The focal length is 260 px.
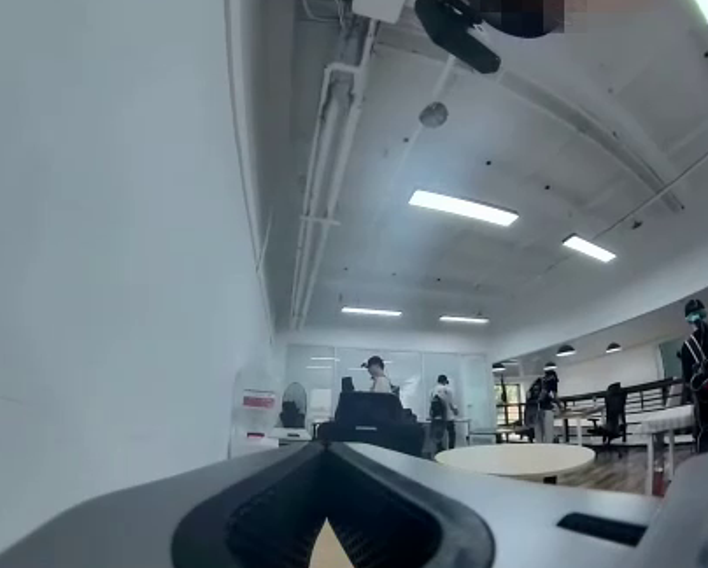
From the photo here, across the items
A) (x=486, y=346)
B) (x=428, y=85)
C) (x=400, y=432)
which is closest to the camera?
(x=400, y=432)

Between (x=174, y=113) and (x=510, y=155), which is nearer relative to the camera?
(x=174, y=113)

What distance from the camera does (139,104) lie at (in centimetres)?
34.6

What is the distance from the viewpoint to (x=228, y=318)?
1.268 metres

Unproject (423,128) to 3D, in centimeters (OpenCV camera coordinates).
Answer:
(73.5, -162.9, 257.4)

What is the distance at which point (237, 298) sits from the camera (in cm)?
147.1

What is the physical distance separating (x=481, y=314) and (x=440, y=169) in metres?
4.319

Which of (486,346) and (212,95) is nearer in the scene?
(212,95)

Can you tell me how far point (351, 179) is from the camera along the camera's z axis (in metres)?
3.238

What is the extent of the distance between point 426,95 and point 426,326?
4.750 metres

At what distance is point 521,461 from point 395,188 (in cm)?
318.1

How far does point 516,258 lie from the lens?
489.2cm

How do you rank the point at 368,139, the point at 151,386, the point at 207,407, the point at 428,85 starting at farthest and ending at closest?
1. the point at 368,139
2. the point at 428,85
3. the point at 207,407
4. the point at 151,386

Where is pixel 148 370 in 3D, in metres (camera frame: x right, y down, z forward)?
(-0.462, 0.187, 0.470)

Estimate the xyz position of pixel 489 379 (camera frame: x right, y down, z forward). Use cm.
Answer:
(326.4, 220.0, 568.4)

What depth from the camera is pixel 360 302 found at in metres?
5.866

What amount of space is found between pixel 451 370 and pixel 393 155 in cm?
476.2

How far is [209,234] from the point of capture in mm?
876

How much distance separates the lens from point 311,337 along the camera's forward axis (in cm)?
541.0

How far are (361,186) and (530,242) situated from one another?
331.1cm

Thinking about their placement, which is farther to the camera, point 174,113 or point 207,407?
point 207,407

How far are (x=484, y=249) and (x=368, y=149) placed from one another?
3037 mm

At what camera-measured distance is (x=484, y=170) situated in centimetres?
305.6
